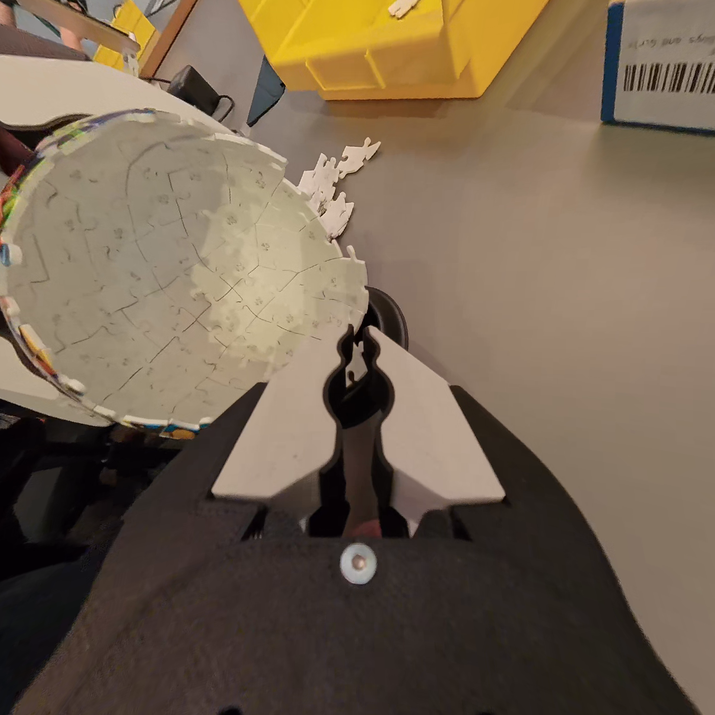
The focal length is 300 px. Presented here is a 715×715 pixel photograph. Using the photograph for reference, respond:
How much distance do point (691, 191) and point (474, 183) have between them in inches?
3.54

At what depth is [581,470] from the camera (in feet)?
0.354

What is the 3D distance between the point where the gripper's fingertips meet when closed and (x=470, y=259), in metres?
0.070

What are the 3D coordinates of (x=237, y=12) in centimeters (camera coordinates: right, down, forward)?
(-27.2, -77.7, 67.6)

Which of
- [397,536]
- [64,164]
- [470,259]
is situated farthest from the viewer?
[470,259]

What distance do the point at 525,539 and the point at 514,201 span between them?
0.158 m

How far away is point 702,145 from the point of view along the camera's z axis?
0.383ft

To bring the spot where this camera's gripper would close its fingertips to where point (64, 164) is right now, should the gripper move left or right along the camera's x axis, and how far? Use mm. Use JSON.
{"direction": "left", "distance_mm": 89}

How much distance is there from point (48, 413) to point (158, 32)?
1.736 metres

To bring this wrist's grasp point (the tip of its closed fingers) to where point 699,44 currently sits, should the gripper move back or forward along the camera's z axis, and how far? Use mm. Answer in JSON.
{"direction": "back", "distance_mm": 55}

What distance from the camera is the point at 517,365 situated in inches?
5.13

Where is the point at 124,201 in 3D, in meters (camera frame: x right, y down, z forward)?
(-0.094, -0.063, 0.120)

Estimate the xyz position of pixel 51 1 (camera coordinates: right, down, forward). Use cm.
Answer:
(-69.8, -81.2, 68.5)

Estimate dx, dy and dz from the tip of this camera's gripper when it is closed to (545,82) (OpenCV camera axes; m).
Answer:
(0.102, -0.136, 0.012)

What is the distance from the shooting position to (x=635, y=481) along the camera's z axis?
0.100 meters

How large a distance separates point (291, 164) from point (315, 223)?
0.664ft

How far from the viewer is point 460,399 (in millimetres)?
90

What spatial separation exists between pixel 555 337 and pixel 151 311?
0.188m

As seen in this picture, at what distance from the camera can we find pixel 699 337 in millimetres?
101

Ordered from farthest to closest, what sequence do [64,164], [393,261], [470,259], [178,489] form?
[393,261]
[470,259]
[64,164]
[178,489]

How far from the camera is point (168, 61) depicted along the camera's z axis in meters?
1.025

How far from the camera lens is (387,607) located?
0.045 metres

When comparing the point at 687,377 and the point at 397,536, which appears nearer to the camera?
the point at 687,377

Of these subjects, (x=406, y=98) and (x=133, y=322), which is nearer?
(x=133, y=322)

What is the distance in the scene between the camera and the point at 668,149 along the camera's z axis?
12.3cm

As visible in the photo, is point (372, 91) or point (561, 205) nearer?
point (561, 205)

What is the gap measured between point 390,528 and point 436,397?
8.3cm
